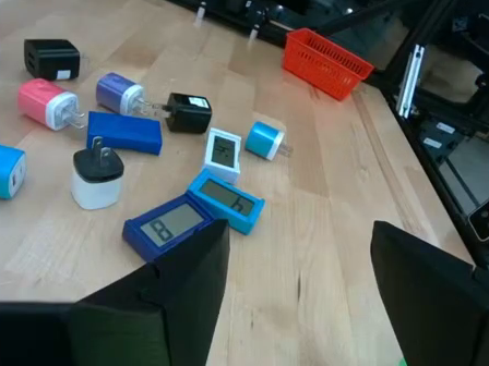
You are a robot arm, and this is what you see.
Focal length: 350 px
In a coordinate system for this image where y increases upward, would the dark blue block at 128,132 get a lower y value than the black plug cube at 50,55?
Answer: yes
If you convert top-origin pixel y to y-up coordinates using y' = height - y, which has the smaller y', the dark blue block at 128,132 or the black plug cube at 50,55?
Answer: the dark blue block
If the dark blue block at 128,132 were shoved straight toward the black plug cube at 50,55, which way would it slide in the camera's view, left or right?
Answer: left
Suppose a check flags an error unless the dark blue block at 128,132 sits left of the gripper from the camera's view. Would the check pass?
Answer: yes
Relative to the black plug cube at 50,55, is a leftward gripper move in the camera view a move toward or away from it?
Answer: toward
